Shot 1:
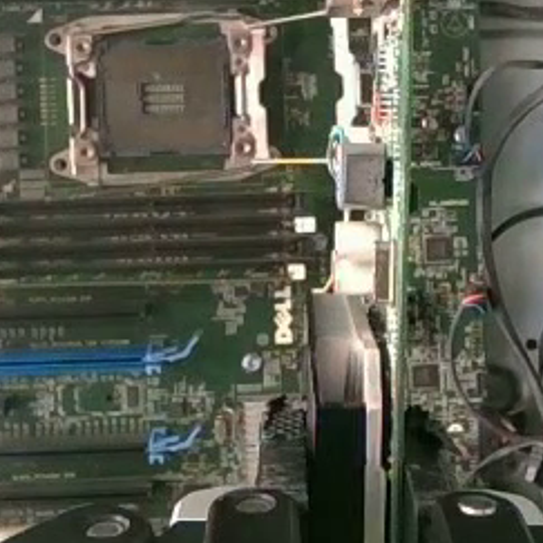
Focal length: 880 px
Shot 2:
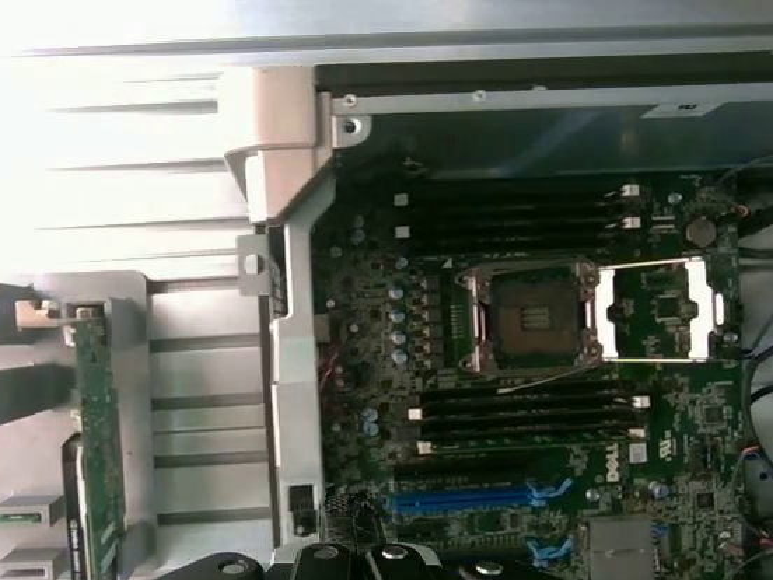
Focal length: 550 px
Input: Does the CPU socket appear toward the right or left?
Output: right
